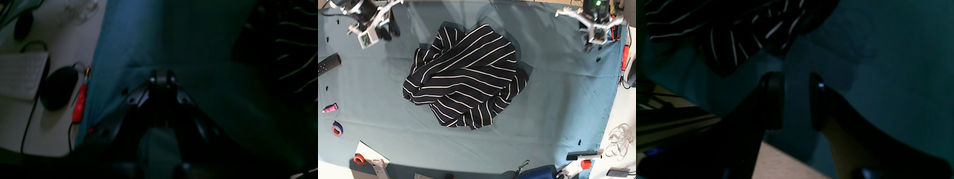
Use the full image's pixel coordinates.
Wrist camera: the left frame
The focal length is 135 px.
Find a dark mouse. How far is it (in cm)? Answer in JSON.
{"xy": [58, 86], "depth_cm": 30.4}
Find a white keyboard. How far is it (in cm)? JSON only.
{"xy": [22, 74], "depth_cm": 35.7}
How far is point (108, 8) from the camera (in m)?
0.374
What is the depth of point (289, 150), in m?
0.186
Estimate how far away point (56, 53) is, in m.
0.371
